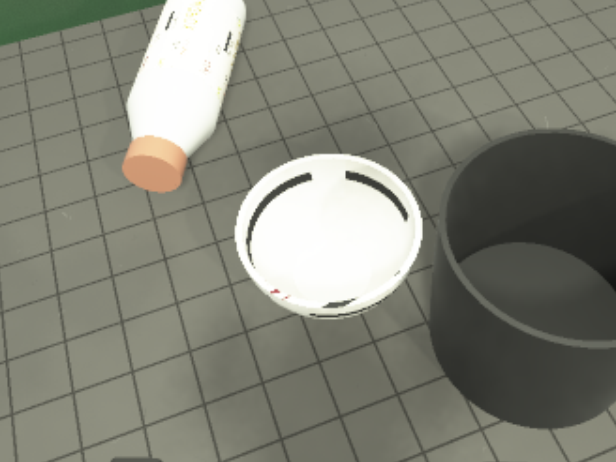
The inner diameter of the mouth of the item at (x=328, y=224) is 8 centimetres.
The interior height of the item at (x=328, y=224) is 4 centimetres.
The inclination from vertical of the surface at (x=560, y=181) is 1°.
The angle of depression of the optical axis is 56°.
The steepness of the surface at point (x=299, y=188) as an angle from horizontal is 70°.
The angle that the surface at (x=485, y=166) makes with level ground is 89°.
